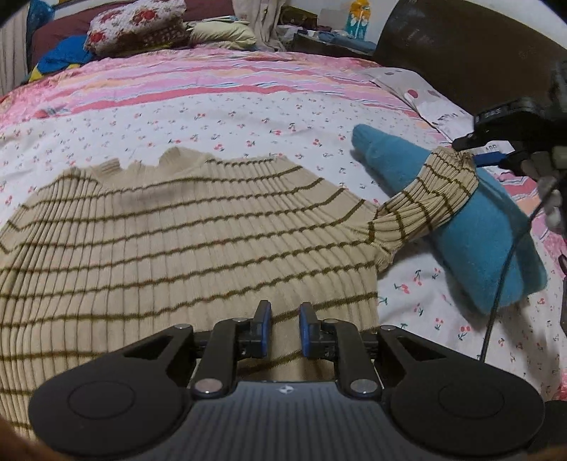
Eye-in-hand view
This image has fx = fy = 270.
Question: Which has the lower depth value, the point at (237, 133) or the point at (213, 190)? Tell me briefly.
Answer: The point at (213, 190).

Question: I'd like the distance from the camera to the point at (363, 212). Tell me briefly.
Answer: 26.9 cm.

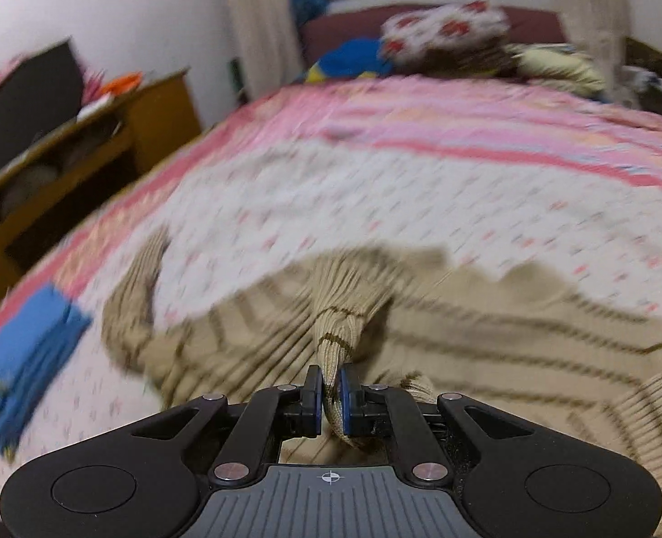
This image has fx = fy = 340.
Question: Which has the lower depth value, the point at (331, 57) or the point at (94, 242)? Tell me briefly.
Answer: The point at (94, 242).

Question: I'd like the distance from the camera to the point at (341, 282). Tell me briefly.
Answer: 24.4 cm.

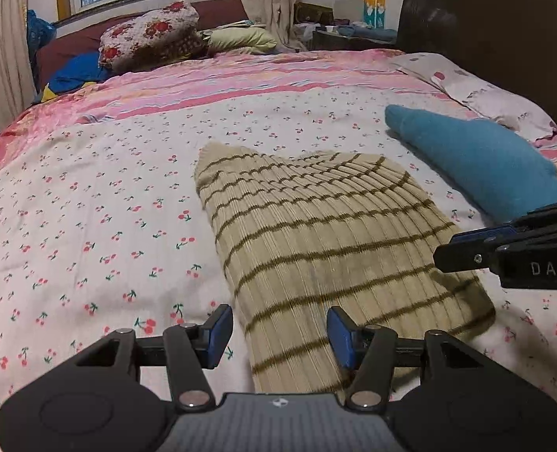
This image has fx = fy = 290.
Question: Which has the lower depth value, the point at (113, 310) or the point at (200, 94)? Tell me briefly.
Answer: The point at (113, 310).

Question: I'd like the distance from the camera to the point at (345, 103). Tell me briefly.
Answer: 59.8 cm.

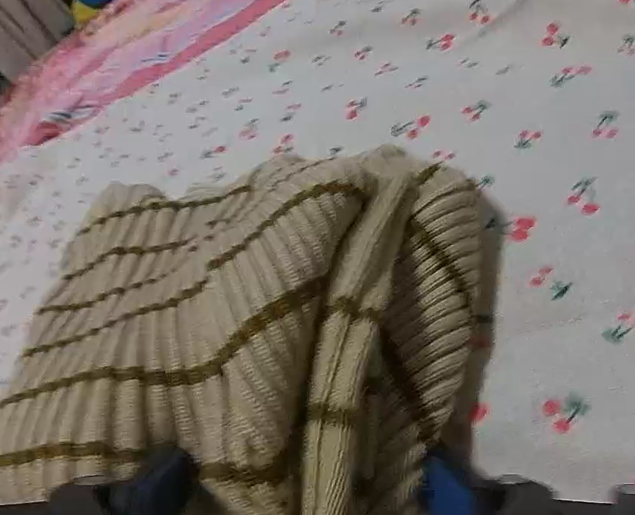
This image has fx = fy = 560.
Question: Which has the lower depth value, the point at (419, 21) or the point at (579, 420)? Tell me briefly.
Answer: The point at (579, 420).

Question: I'd like the distance from the camera to the point at (275, 506). Tell me briefly.
Answer: 12.4 cm.

